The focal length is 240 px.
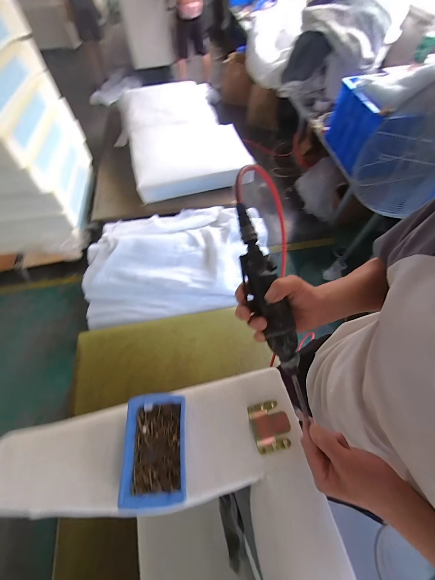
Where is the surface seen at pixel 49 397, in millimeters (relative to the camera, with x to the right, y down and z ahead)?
(-1271, 815, 1775)

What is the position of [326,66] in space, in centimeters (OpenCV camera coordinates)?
(95.2, -195.6, 206.1)

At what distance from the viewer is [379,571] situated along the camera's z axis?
3.962 ft

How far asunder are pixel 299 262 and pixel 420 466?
2.029 metres

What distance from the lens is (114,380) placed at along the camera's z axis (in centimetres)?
129.9

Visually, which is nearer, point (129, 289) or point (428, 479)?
point (428, 479)

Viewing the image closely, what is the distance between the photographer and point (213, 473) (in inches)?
14.60

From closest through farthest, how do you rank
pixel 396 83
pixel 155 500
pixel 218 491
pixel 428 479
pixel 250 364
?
pixel 428 479 → pixel 155 500 → pixel 218 491 → pixel 250 364 → pixel 396 83

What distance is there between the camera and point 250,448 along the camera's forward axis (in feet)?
1.313

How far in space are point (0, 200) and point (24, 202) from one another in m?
0.146

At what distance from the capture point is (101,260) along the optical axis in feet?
5.367

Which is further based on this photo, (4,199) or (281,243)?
(281,243)

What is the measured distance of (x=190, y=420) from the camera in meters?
0.396

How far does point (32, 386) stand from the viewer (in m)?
1.913

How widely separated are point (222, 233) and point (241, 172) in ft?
2.134

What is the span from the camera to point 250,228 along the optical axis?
1.173 feet

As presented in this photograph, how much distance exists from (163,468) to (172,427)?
0.181ft

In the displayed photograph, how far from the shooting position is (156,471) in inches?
14.20

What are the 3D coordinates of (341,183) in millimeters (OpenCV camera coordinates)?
(1103, -943, 2087)

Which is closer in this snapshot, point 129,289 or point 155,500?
point 155,500

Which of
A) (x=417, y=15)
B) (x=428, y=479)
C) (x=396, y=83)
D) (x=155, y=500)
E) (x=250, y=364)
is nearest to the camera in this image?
(x=428, y=479)

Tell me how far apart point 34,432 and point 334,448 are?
1.598ft

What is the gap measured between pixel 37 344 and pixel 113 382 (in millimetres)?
1091
